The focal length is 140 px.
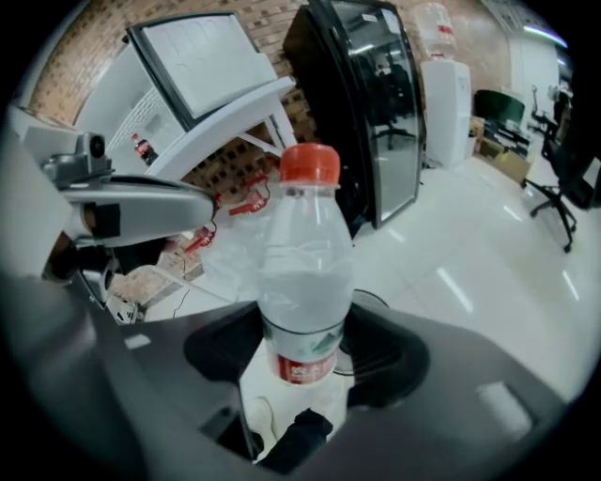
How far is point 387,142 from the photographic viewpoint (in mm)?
441

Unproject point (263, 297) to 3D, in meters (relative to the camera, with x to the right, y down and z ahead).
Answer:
(-0.021, 0.033, 0.071)

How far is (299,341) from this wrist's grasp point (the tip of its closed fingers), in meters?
0.043

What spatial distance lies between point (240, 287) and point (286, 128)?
576 millimetres

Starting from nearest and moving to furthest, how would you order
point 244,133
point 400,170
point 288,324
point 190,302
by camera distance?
point 288,324
point 244,133
point 400,170
point 190,302

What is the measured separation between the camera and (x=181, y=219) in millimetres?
71

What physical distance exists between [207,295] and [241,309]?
0.813 metres

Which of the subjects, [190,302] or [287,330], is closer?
[287,330]

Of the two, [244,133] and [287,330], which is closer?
[287,330]

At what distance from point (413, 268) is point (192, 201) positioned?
2.557ft

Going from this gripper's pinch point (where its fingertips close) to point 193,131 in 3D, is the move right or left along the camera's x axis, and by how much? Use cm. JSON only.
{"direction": "left", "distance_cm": 18.2}

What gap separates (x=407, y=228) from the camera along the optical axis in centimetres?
68.1

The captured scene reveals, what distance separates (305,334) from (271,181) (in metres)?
0.516

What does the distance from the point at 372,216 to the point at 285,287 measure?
75.6 cm

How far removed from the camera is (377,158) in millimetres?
467

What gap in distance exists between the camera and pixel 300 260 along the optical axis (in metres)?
0.061

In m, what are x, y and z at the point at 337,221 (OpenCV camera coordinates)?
(0.017, -0.007, 0.067)

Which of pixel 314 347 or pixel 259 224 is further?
pixel 259 224

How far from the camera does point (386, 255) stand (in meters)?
0.651

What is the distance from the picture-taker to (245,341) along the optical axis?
6.6 centimetres

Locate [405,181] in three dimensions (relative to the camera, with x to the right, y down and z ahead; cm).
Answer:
(52.8, -27.7, 60.9)

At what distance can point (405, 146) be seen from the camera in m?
0.479

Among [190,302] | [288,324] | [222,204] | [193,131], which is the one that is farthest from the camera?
[190,302]

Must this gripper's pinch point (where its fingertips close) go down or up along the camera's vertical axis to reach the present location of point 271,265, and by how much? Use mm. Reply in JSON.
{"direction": "up", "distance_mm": 39}

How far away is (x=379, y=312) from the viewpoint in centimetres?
6.0

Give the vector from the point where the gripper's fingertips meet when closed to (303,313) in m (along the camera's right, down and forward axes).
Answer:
(0.008, -0.017, -0.046)

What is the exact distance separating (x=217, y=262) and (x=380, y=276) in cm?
70.7
